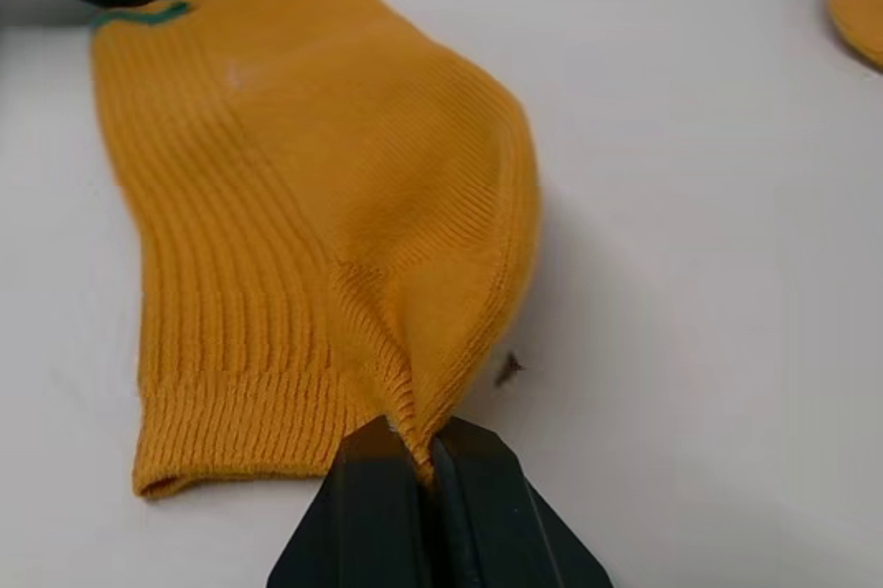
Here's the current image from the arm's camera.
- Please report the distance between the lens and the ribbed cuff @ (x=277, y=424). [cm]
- about 10.6 cm
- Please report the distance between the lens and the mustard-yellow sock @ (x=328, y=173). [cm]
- about 13.5 cm
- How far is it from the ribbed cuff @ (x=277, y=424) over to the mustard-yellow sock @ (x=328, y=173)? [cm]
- about 5.8 cm
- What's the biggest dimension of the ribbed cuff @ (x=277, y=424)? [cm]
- about 4.0 cm
